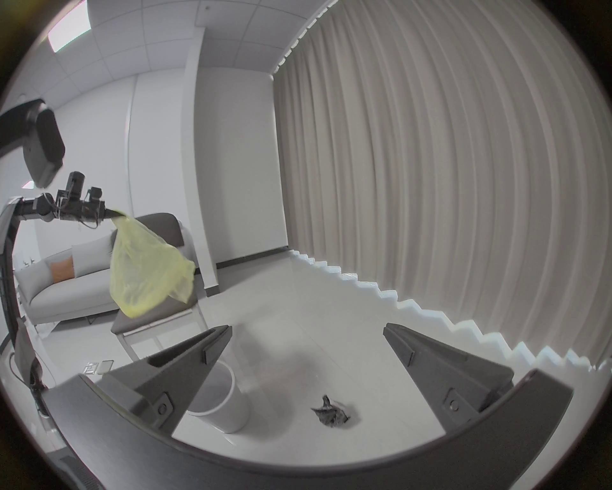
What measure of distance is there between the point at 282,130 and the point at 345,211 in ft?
5.153

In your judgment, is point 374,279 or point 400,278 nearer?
point 400,278

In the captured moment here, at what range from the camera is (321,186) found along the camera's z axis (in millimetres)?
1580

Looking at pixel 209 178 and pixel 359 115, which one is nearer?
pixel 359 115

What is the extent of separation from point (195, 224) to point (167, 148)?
1.241 meters

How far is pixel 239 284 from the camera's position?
64.28 inches

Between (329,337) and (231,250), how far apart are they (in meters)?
1.765

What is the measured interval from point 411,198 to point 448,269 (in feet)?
1.529

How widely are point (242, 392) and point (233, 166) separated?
7.617ft

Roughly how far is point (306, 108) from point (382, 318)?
82.21 inches

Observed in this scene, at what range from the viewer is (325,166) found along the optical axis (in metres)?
1.492

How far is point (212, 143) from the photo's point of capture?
69.36 inches

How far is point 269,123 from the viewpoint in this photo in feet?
6.833

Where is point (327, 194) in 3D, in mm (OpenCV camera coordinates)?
(215, -499, 1561)

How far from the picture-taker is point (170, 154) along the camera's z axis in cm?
149.6

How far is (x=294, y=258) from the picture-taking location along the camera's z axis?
2.254 meters

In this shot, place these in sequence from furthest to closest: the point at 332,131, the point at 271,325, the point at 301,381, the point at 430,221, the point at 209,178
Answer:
1. the point at 209,178
2. the point at 332,131
3. the point at 271,325
4. the point at 430,221
5. the point at 301,381

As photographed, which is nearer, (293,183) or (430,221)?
(430,221)

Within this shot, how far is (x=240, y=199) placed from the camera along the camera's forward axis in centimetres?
209.1

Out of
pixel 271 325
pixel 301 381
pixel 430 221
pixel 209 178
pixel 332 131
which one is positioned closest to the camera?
pixel 301 381

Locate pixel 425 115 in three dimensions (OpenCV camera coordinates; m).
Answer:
(0.672, -0.729, 0.645)

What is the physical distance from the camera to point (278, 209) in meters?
2.397

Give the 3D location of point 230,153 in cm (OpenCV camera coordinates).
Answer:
(-100.3, -122.4, 191.0)
